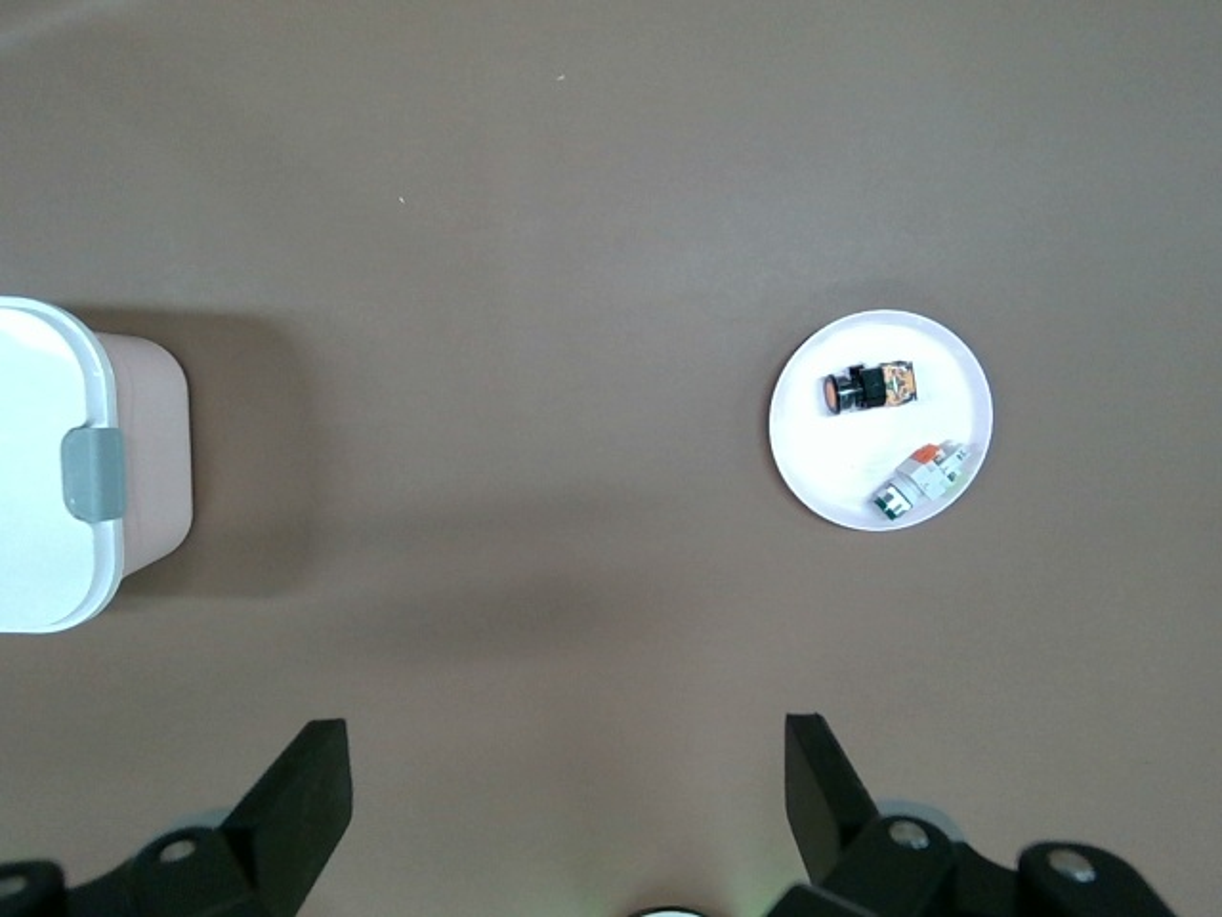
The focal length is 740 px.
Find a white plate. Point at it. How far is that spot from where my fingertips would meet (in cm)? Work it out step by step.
Where the fingertips would meet: pixel (566, 730), depth ≈ 16.4 cm
White plate: pixel (833, 459), depth ≈ 63.4 cm
Ahead = object depth - fingertip depth = 63.4 - 16.4 = 47.0 cm
Right of the fingertips ≈ 19.8 cm
Down from the fingertips ≈ -6.1 cm
Distance = √(ahead² + right² + down²) = √(47.0² + 19.8² + (-6.1)²) = 51.4 cm
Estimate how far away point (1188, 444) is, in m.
0.62
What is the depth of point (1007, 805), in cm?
67.4
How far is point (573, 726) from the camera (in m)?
0.68
